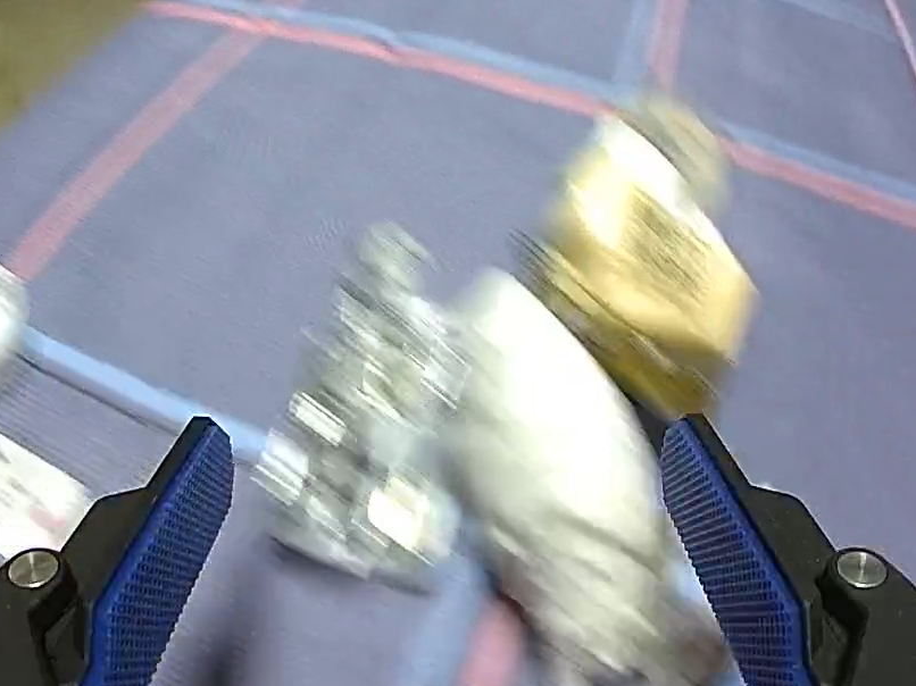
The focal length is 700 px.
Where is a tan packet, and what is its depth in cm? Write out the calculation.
Position in the image: (654, 267)
Edges: (564, 181), (729, 367)
Span in the image = √((729 - 564)² + (367 - 181)²) = 249 px
Physical span ≈ 5.8 cm
Depth = focal length × physical span / span in the image = 700 × 5.8 / 249 = 16.3 cm
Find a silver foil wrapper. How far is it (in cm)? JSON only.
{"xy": [369, 437], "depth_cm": 14.2}
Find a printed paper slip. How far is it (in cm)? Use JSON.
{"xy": [6, 494], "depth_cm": 13.7}
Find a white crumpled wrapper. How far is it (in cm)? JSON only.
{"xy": [563, 494], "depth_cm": 12.0}
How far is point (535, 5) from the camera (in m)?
0.298
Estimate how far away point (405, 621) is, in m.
0.131
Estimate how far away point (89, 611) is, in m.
0.062
